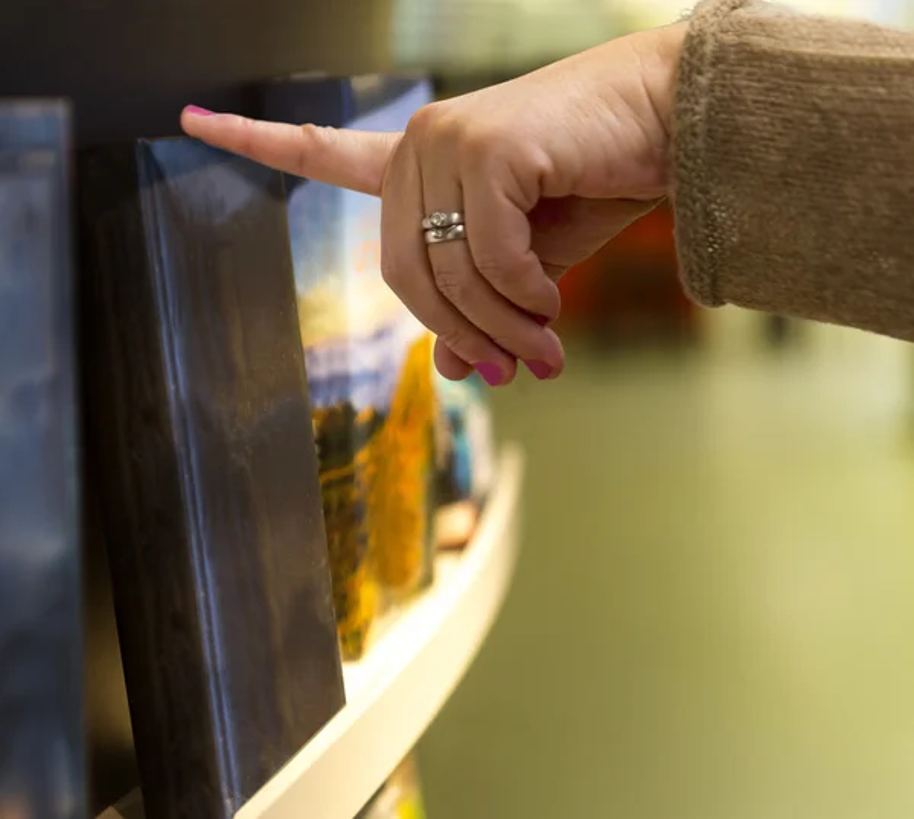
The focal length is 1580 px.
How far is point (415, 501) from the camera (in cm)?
73.7
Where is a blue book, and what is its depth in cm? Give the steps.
Position in the image: (204, 472)
Opposite edges: (177, 139), (236, 810)
Size in pixels = sqrt((236 - 177)^2 + (810 - 139)^2) = 674 px
Actual size: about 22.5 cm
Distance = focal length * actual size / size in pixels = 1580 * 22.5 / 674 = 52.7 cm
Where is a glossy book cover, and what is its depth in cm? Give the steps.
Position in the image: (363, 364)
Opposite edges: (335, 81), (363, 647)
Size in pixels = sqrt((363 - 335)^2 + (647 - 81)^2) = 567 px
Actual size: about 24.0 cm
Distance = focal length * actual size / size in pixels = 1580 * 24.0 / 567 = 66.9 cm
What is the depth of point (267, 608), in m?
0.56
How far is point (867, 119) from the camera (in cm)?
46.1
